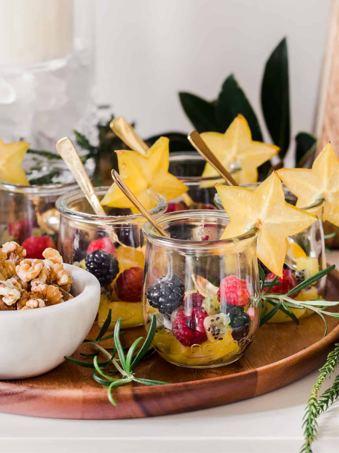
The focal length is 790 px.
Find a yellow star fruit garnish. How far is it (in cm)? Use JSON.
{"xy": [264, 219], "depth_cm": 53.1}
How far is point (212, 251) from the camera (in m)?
0.508
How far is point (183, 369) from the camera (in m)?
0.531
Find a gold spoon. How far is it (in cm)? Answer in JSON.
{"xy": [223, 174], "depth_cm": 62.4}
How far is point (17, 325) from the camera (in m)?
0.485
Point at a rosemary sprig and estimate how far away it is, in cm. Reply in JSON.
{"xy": [119, 361], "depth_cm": 53.9}
